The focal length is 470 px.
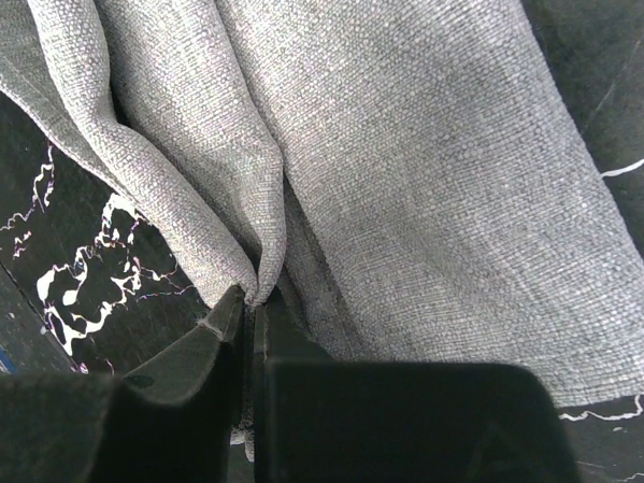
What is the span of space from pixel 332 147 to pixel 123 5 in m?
0.073

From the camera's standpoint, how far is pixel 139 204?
135mm

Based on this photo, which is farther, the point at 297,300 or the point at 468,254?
the point at 297,300

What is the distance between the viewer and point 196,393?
0.062 m

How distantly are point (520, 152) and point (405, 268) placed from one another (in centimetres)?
3.8

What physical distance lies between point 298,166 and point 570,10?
0.226 ft

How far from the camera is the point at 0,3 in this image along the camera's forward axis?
0.132m

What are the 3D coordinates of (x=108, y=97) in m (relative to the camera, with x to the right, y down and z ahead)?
(-0.062, -0.042, 0.130)

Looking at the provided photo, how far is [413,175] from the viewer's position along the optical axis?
11.3 centimetres

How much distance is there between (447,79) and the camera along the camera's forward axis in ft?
0.334

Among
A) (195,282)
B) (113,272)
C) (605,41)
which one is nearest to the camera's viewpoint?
(605,41)

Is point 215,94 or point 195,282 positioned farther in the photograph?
point 195,282

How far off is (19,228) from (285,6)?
0.586ft

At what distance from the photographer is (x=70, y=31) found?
4.66 inches

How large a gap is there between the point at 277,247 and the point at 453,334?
52 mm

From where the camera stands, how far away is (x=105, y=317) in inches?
8.10

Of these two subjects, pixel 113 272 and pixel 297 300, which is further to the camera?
pixel 113 272

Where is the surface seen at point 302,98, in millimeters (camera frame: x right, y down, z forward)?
(-5, -37, 120)

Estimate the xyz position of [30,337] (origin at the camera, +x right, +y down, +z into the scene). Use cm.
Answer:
(-16.5, 5.4, 24.8)

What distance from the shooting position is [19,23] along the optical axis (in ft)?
0.442

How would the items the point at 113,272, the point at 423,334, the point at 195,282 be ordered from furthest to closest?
the point at 113,272 → the point at 195,282 → the point at 423,334

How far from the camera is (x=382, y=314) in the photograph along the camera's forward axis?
126 millimetres
